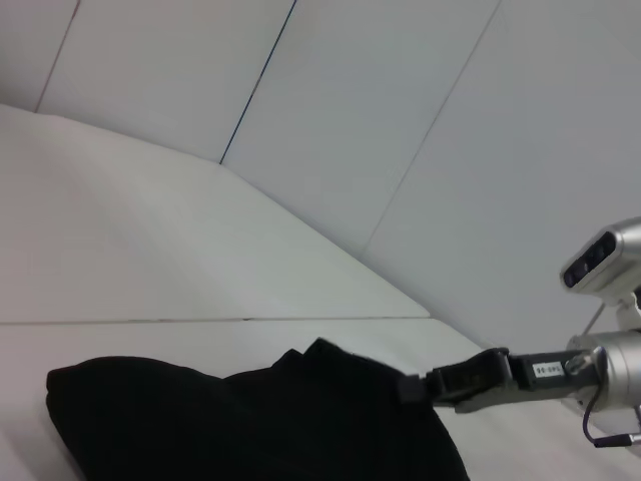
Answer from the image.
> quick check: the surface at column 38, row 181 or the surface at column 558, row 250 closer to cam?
the surface at column 38, row 181
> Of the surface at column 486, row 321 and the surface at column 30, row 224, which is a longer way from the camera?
the surface at column 486, row 321
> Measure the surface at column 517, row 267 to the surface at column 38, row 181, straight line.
26.2 inches
